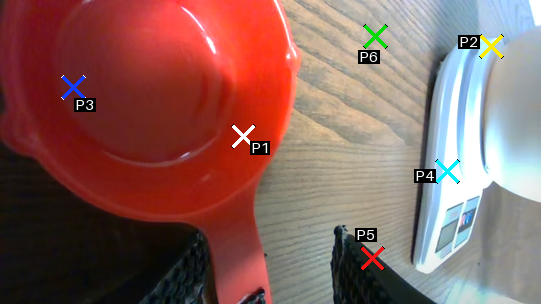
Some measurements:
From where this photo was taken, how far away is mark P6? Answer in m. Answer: 0.173 m.
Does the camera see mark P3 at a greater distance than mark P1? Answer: No.
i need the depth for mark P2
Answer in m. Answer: 0.227 m.
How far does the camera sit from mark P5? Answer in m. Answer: 0.077 m.
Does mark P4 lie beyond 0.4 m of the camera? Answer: No.
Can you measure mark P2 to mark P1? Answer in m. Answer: 0.251 m.
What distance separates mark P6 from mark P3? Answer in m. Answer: 0.167 m.
